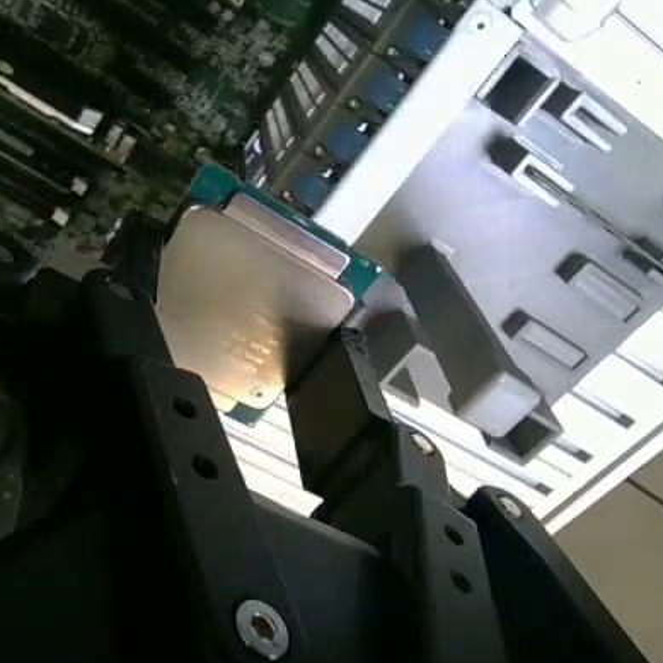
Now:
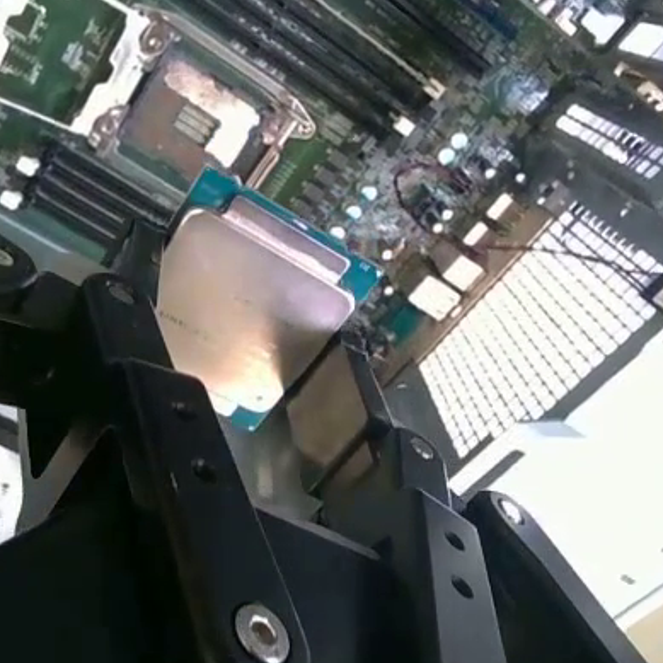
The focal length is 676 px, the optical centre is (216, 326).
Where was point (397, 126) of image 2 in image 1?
[55, 217]
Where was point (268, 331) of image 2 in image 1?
moved
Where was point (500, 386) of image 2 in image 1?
hidden
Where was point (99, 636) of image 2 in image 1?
on the gripper
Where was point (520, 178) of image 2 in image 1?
hidden
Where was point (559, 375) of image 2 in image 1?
hidden
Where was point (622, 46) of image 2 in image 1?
[246, 149]
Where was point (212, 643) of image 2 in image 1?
on the gripper
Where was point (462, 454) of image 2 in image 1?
hidden
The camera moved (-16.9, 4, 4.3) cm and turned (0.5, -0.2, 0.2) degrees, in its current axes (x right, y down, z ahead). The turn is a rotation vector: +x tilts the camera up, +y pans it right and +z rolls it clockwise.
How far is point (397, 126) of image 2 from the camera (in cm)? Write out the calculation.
Match in image 1: (55, 217)
Lens distortion: small
Without the rotation = (55, 217) rotated by (-0.5, 0.2, -0.2) degrees = (57, 224)
Shift in x = 57 - 397 = -340 px
Pixels from centre = 57 - 216 = -159 px
Depth = (focal length * move right - pixels from centre * move ahead) / shift = (676 * (-16.9) - (-159) * 4.3) / (-340) = (-11424.4 - (-683.7)) / (-340) = -10740.7 / (-340) = 31.6 cm
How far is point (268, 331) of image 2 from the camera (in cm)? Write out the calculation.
Match in image 1: it moved, so can't triangulate
Depth ≈ 14.5 cm
